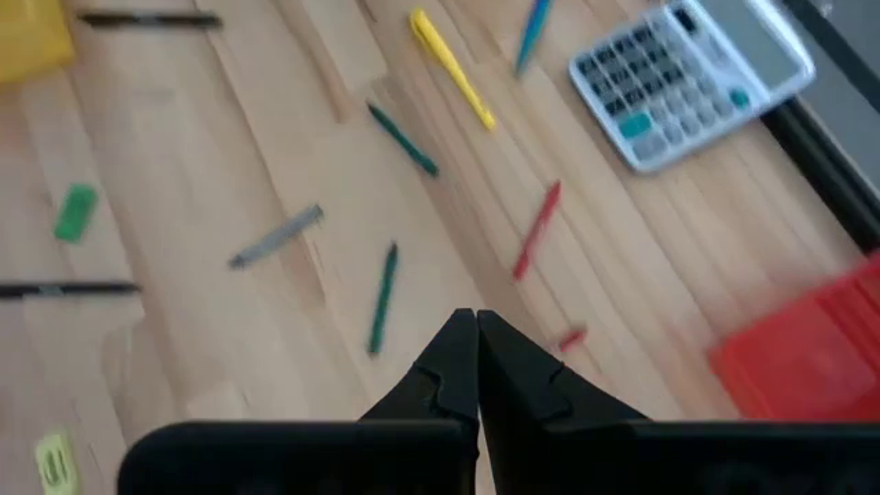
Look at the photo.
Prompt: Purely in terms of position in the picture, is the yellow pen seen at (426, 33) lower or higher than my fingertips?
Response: Higher

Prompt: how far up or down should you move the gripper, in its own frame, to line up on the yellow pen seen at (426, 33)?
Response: Up by 9.8 centimeters

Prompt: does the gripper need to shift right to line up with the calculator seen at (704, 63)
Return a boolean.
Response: True

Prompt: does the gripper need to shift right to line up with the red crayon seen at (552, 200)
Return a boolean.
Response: True

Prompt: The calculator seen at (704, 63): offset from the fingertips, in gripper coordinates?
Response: Right by 20.5 centimeters; up by 7.2 centimeters; forward by 28.9 centimeters

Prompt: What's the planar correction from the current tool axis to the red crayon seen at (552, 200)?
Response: Right by 8.2 centimeters; down by 3.2 centimeters

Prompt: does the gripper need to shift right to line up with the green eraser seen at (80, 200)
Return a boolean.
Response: False

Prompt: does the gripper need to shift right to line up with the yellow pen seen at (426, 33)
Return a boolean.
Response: False

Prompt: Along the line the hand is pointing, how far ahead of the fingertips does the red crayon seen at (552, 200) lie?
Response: 25.5 centimeters

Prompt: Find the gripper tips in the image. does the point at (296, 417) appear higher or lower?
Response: Lower

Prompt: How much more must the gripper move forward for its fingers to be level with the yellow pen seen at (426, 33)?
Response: 34.1 centimeters

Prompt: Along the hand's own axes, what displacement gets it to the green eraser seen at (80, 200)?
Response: Left by 32.3 centimeters; down by 3.8 centimeters; forward by 28.1 centimeters

